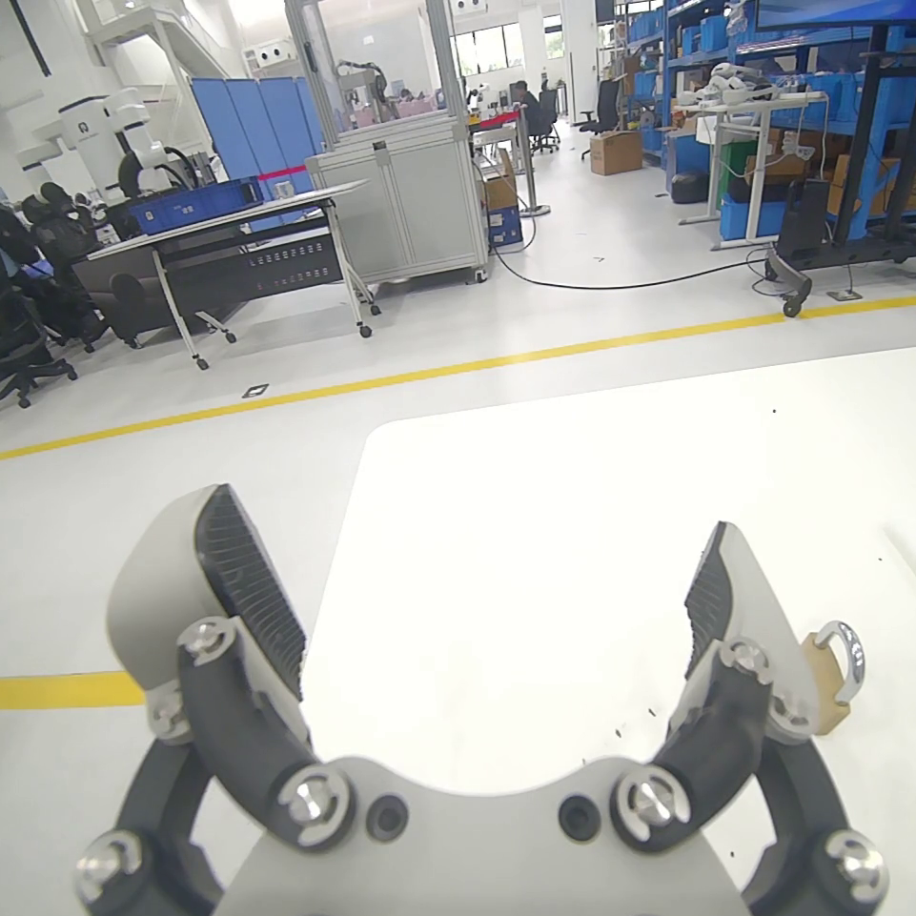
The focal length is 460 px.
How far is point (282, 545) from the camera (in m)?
1.505
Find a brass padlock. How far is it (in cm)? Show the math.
Position in the image: (835, 686)
Edges: (828, 623), (843, 719)
Apparent size = √((843 - 828)² + (719 - 623)²) = 97 px
Physical size ≈ 5.0 cm
Depth = focal length × physical size / apparent size = 460 × 5.0 / 97 = 23.7 cm
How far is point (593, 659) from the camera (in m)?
0.294
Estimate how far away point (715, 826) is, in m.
0.213
